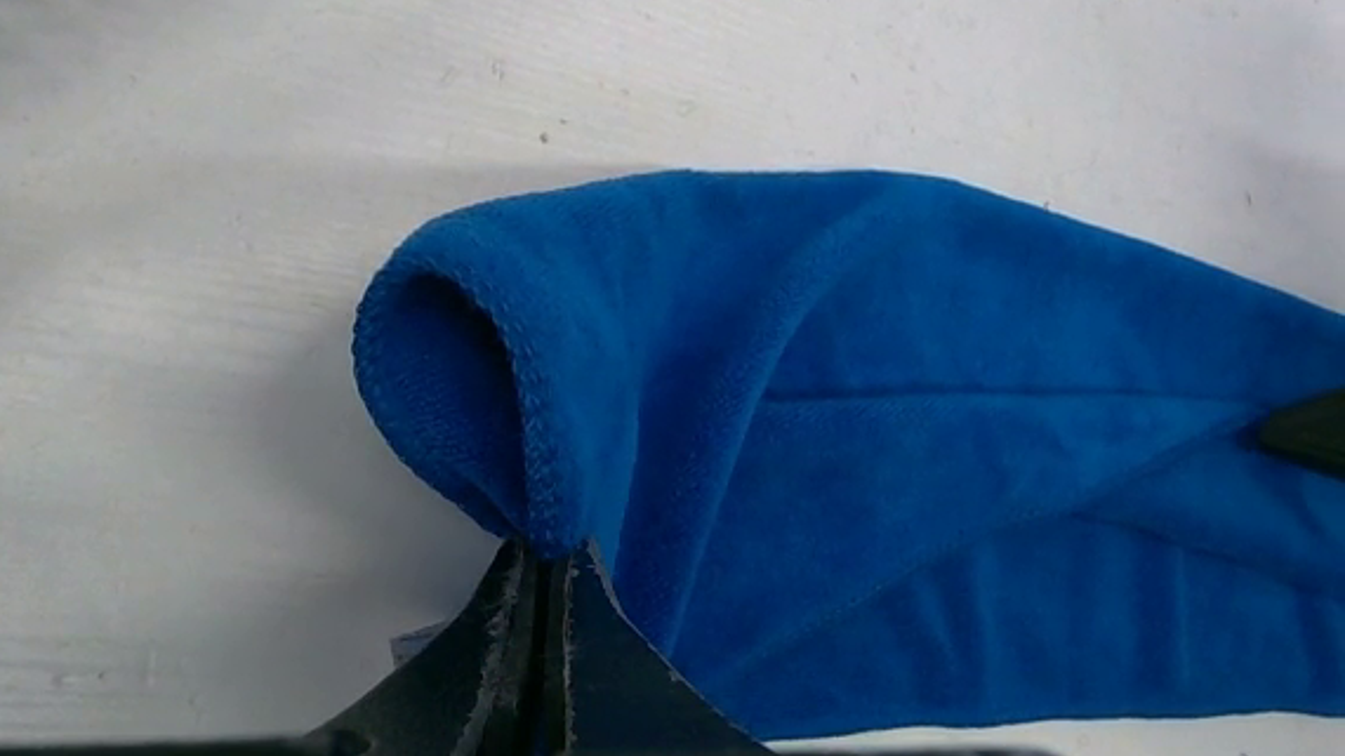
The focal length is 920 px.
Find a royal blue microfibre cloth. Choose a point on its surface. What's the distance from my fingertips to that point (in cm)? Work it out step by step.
Where the fingertips would meet: at (555, 548), depth ≈ 14.8 cm
Royal blue microfibre cloth: at (898, 441), depth ≈ 23.3 cm
Ahead = object depth - fingertip depth = 23.3 - 14.8 = 8.5 cm
Right of the fingertips ≈ 8.2 cm
Down from the fingertips ≈ -1.3 cm
Distance = √(ahead² + right² + down²) = √(8.5² + 8.2² + (-1.3)²) = 11.9 cm
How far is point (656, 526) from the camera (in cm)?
19.6
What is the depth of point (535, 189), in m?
0.211
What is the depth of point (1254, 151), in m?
0.322
